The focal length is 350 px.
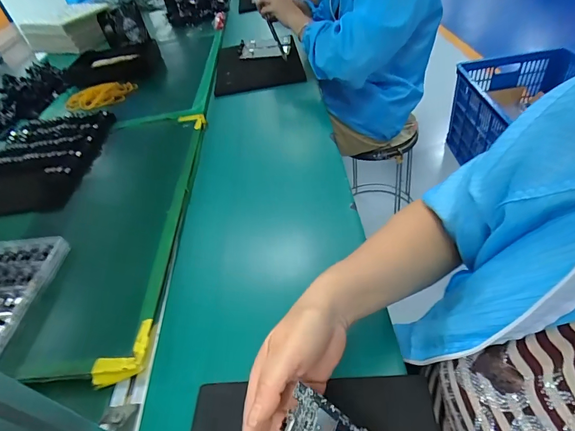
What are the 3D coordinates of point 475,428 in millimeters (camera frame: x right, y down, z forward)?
(141, 160, 262)

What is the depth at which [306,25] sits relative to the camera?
0.801 meters

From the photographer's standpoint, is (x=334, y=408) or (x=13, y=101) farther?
(x=13, y=101)

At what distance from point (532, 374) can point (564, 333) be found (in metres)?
0.036

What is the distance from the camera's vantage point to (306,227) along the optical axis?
116.9 cm

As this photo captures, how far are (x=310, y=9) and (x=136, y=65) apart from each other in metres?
0.548

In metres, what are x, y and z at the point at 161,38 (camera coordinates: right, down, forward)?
(-0.535, -0.748, 1.478)

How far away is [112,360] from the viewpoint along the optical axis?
419 mm

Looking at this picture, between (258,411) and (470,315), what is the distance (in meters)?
0.182

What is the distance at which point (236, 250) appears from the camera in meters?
1.179

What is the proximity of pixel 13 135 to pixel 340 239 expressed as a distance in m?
0.939

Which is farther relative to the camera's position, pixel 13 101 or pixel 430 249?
pixel 13 101

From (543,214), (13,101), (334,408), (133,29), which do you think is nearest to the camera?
(543,214)

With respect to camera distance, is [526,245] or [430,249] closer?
[526,245]

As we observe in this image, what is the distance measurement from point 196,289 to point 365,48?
86.7cm

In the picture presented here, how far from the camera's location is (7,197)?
68.3 centimetres

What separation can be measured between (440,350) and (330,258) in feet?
3.035

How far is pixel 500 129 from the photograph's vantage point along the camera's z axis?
130.1 cm

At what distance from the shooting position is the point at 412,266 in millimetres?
367

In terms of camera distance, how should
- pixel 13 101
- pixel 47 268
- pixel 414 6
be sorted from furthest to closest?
pixel 13 101, pixel 414 6, pixel 47 268

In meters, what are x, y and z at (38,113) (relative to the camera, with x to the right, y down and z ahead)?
(-0.691, -0.281, 0.968)

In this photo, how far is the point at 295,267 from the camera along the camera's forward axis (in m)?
1.242

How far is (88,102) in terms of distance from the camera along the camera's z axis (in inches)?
37.32
